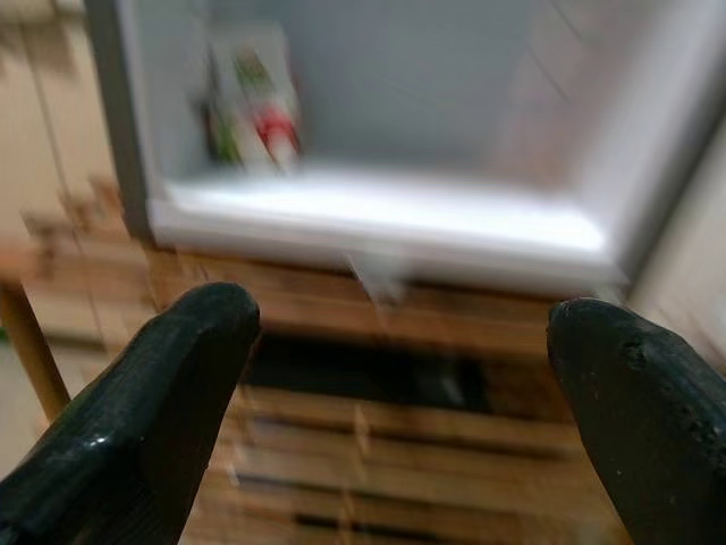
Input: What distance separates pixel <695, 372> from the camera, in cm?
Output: 6.5 cm.
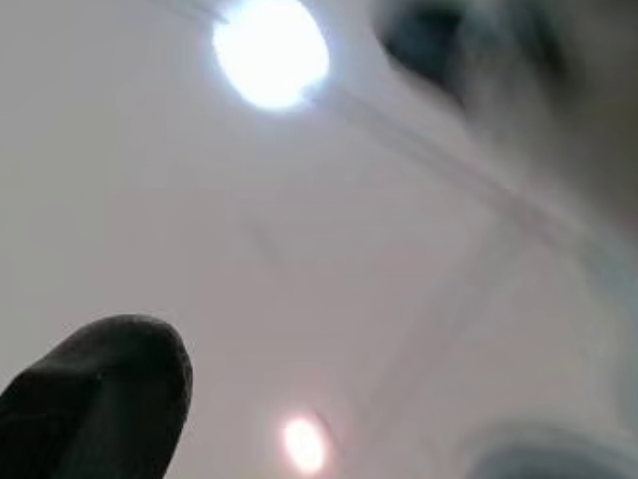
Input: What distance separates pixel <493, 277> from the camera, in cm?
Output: 63.7 cm.
